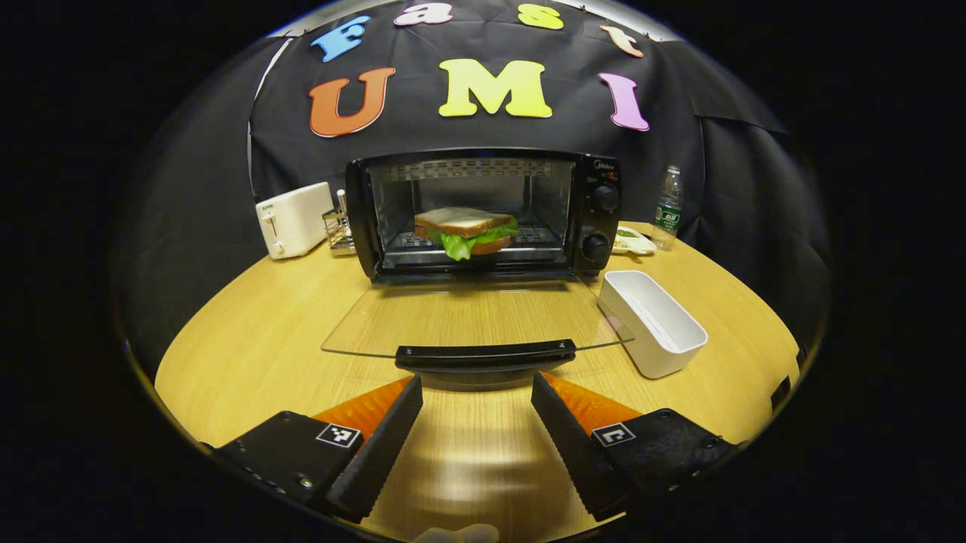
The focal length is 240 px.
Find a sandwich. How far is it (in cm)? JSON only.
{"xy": [471, 231], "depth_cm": 25.6}
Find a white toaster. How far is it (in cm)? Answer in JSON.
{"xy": [290, 212], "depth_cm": 35.1}
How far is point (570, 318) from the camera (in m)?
0.25
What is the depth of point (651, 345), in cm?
15.3
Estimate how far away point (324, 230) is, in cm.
48.8
